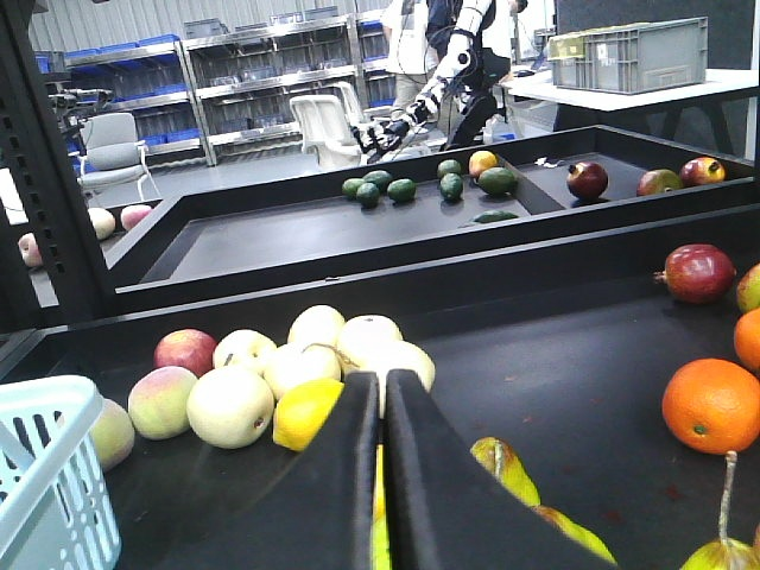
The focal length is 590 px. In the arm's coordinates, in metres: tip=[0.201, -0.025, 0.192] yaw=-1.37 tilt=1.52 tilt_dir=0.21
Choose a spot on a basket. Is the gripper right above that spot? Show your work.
Basket: at (56, 515)
Spot straight below the gripper: below the image
Gap right in the image ≈ -0.239 m
Gap up in the image ≈ 0.209 m
Image right, in the arm's axes = (cos(yaw), sin(yaw)) = (cos(-1.37), sin(-1.37)) = (0.199, -0.980)
Image up, in the arm's axes = (-sin(yaw), cos(yaw)) = (0.980, 0.199)
Move = gap right · image right + gap up · image up = -0.239 · (0.199, -0.980) + 0.209 · (0.980, 0.199) = (0.157, 0.276) m
New position = tip + move = (0.201, -0.025) + (0.157, 0.276) = (0.358, 0.251) m
Distance to move = √(0.157² + 0.276²) = 0.318 m
Lined up (within 0.02 m)? 0.318 ≥ 0.02, so no
